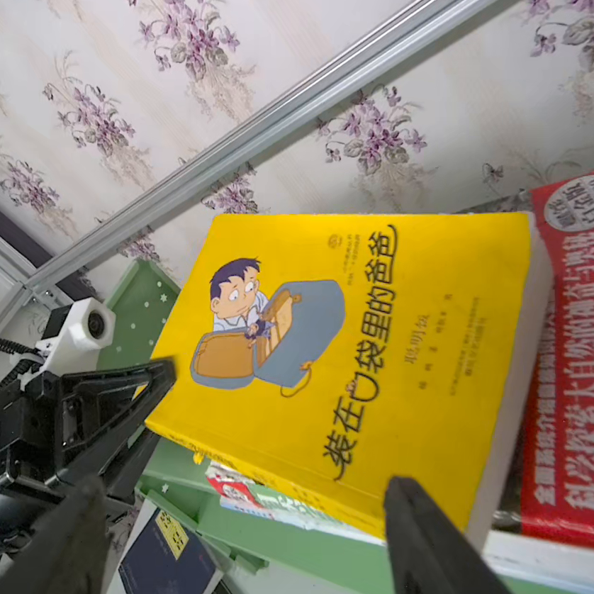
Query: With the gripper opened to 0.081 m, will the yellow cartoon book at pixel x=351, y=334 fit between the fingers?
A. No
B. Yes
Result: A
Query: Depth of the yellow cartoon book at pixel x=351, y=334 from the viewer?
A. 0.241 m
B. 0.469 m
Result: A
